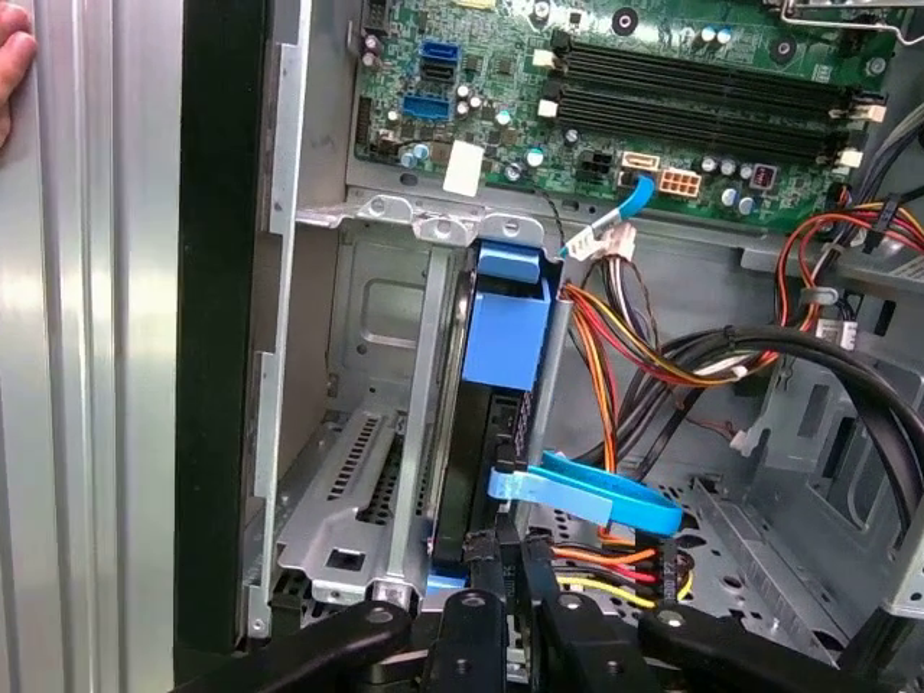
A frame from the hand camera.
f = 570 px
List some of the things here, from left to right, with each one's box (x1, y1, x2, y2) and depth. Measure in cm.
metal computer case: [241, 1, 924, 661], 32.2 cm
green motherboard: [355, 0, 895, 232], 27.0 cm
blue cable: [488, 452, 683, 536], 16.3 cm
black RAM slot: [553, 35, 858, 118], 26.6 cm
black RAM slot: [557, 88, 847, 163], 27.2 cm
blue cable: [618, 176, 655, 221], 24.6 cm
black cable bundle: [619, 326, 924, 528], 21.0 cm

